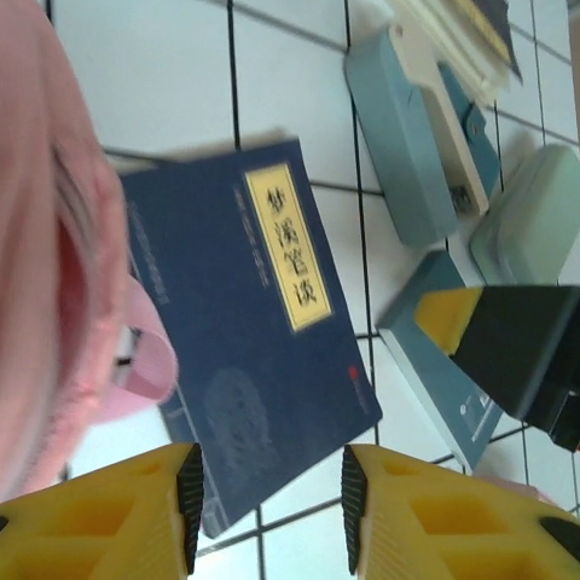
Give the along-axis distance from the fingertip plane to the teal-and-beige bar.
26.1 cm.
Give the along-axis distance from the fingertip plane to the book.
15.3 cm.
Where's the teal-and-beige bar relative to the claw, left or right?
Right.
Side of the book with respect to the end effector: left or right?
Left.
